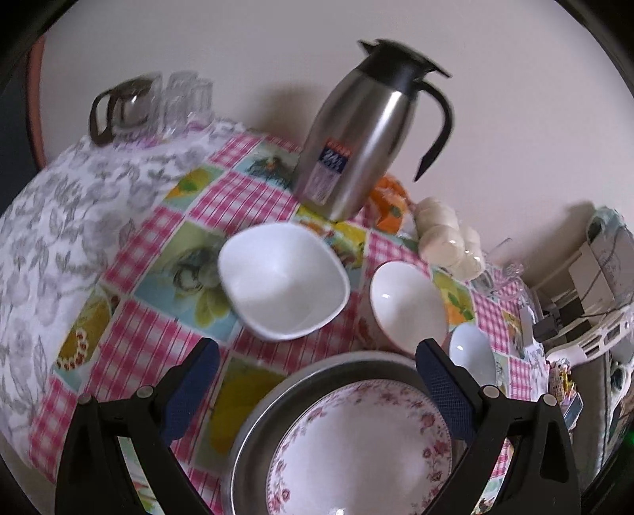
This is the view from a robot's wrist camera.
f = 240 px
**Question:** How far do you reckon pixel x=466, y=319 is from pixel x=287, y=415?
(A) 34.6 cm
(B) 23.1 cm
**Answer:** (A)

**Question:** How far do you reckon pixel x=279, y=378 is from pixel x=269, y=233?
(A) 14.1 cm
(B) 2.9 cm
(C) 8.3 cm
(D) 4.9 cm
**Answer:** (A)

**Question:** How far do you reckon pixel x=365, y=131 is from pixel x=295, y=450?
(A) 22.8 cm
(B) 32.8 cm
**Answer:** (B)

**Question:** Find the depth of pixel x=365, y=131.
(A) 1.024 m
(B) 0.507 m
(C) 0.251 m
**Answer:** (C)

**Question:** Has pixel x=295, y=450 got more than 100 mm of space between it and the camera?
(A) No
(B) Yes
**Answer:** (B)

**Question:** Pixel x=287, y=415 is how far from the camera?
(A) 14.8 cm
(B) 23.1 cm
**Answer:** (A)

